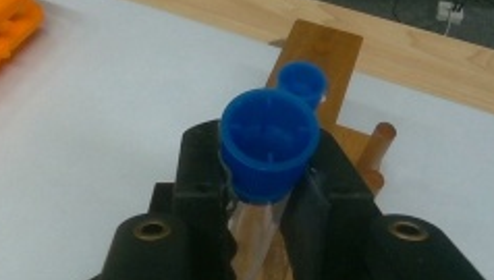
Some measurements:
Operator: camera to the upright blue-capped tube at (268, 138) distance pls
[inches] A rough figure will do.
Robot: 4 inches
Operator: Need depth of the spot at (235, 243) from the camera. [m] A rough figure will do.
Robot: 0.10 meters
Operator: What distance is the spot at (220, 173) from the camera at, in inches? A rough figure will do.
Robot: 3 inches
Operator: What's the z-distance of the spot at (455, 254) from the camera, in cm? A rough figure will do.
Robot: 7 centimeters
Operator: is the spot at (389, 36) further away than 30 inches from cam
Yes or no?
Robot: No
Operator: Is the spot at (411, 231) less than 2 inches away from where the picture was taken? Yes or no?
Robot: No
